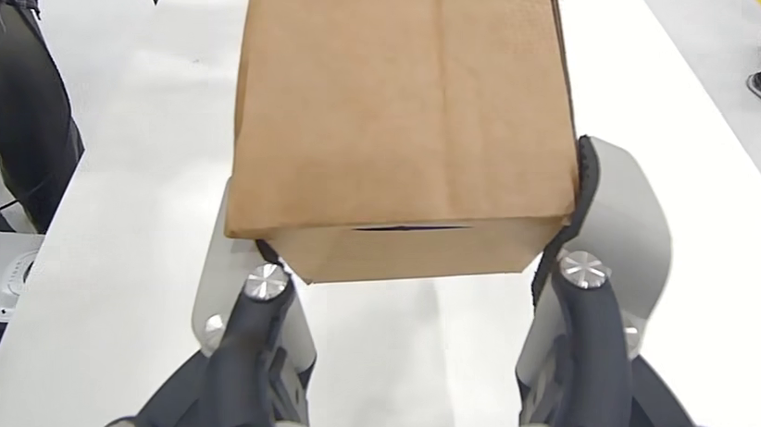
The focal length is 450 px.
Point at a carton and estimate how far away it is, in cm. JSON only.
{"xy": [404, 105], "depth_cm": 9.5}
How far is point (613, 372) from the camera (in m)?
0.068
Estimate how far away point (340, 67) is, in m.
0.098
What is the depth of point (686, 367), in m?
0.288
